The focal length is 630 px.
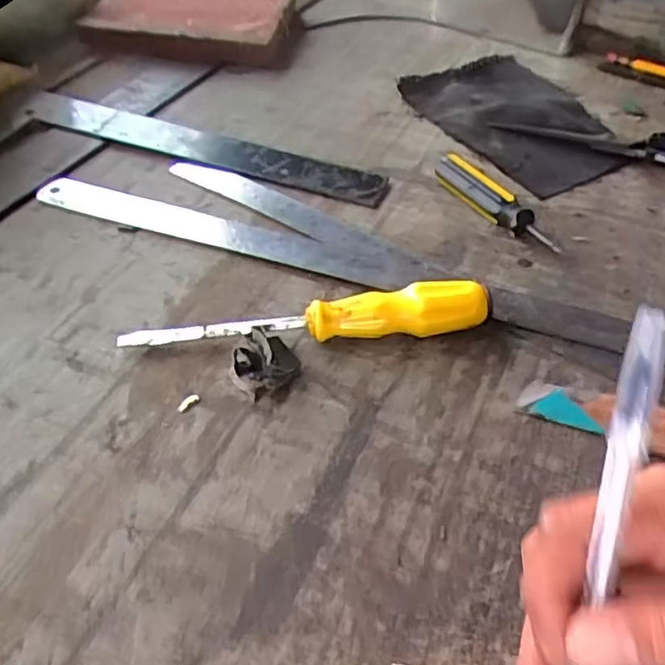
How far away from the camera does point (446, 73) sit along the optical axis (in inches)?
23.04

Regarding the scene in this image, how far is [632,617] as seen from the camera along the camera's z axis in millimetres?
182

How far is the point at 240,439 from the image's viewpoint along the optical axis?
0.31 metres

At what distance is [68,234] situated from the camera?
0.42 m

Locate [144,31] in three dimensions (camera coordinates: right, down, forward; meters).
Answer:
(-0.179, -0.286, 0.603)

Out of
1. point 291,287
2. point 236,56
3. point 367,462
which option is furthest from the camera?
point 236,56

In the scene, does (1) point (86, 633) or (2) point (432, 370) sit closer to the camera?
(1) point (86, 633)

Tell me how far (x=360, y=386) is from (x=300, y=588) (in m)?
0.11

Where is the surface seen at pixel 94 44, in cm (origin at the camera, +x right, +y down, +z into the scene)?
(-22.8, -27.5, 60.6)

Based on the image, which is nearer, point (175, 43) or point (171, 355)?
point (171, 355)

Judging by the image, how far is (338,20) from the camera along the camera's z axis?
0.68m

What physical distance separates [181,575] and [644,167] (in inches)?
17.46

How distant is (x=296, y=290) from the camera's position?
388 mm

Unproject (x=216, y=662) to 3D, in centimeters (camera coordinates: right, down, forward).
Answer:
(-4.4, 12.5, 24.1)

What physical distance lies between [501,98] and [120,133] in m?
0.33

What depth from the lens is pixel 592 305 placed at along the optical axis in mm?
386

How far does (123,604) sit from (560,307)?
28.4 cm

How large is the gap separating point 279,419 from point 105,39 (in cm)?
46.8

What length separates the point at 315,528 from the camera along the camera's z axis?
280 mm

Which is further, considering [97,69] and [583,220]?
[97,69]

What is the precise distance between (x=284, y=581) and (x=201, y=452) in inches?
3.00

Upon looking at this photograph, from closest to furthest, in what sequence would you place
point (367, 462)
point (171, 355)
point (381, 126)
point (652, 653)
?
1. point (652, 653)
2. point (367, 462)
3. point (171, 355)
4. point (381, 126)

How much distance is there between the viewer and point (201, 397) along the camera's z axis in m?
0.33
